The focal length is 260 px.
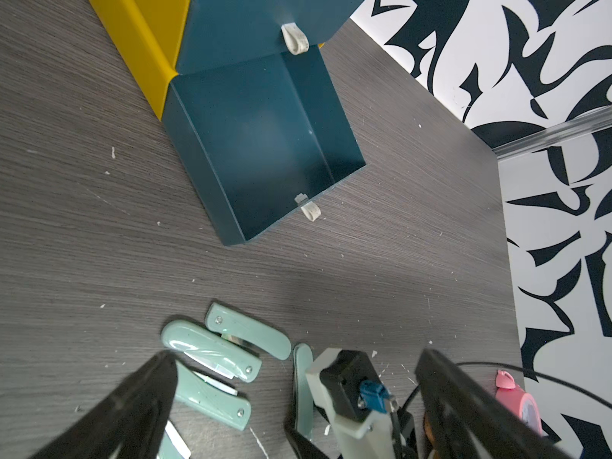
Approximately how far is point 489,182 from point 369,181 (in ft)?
1.648

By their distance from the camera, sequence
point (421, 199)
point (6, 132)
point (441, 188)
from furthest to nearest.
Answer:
point (441, 188) > point (421, 199) > point (6, 132)

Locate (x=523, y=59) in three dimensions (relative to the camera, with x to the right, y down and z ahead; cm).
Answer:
(45.7, -33.7, 55.9)

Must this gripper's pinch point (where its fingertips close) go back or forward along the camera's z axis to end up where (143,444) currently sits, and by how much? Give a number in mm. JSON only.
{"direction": "back", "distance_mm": 19}

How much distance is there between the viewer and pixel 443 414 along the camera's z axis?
86 mm

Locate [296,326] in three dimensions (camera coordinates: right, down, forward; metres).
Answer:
(-0.011, 0.103, 0.296)

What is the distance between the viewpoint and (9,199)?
171mm

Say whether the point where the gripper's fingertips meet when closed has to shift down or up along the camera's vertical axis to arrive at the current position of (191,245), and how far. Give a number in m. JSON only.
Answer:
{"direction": "up", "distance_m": 0.033}

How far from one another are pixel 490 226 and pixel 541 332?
0.274 metres

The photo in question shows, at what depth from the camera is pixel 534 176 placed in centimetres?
75.6

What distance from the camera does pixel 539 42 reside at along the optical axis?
0.525 metres

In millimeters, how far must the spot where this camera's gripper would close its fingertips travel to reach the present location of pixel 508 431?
62

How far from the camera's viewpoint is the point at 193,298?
9.22 inches

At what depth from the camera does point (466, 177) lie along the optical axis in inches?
25.36

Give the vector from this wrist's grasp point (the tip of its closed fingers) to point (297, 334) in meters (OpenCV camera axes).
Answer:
(-0.005, 0.064, 0.198)

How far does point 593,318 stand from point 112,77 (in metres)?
0.966

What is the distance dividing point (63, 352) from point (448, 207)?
627 millimetres

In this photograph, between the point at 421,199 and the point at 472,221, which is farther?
the point at 472,221

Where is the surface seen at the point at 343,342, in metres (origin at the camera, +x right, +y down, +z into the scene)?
(0.047, 0.133, 0.333)

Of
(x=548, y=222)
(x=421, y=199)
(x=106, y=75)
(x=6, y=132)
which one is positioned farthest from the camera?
(x=548, y=222)

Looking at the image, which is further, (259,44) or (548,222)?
(548,222)

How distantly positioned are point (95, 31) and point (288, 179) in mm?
225

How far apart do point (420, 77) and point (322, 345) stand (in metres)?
0.604

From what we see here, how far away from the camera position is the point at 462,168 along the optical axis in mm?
639

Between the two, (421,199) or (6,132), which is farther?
(421,199)

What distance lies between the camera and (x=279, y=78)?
1.079ft

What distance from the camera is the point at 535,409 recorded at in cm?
54.4
